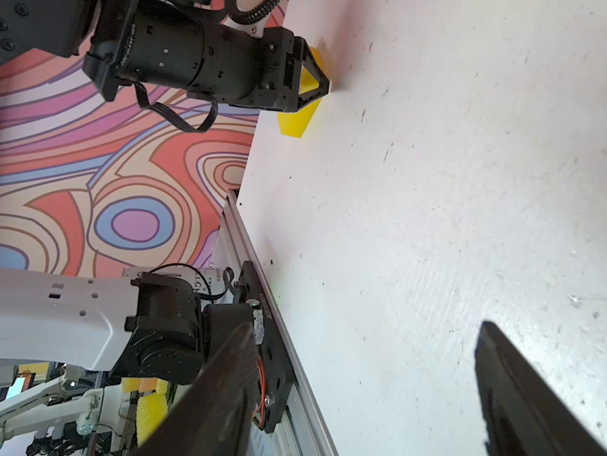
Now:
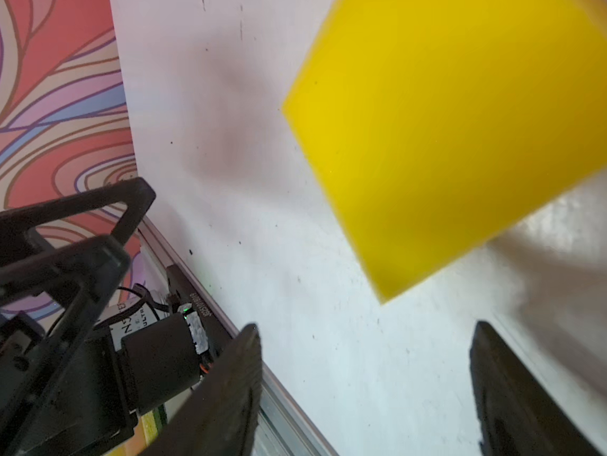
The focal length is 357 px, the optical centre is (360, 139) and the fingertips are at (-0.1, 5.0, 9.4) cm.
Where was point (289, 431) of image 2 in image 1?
[306, 432]
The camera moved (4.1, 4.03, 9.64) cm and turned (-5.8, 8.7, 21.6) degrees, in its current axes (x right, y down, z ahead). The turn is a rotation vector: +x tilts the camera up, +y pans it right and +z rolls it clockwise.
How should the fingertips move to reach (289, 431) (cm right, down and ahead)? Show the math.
In image 1: (306, 432)
Lens distortion: small, but non-square pixels can throw off triangulation
Estimated depth: about 23.6 cm
Right of the camera: about -4.7 cm
Down from the camera: about 18.1 cm
From the fingertips = (right, down, depth) - fingertips = (-4.7, 18.1, 23.6) - (-0.1, 5.0, 9.4) = (-4.6, 13.1, 14.2) cm
Is that point where the fingertips would close? no
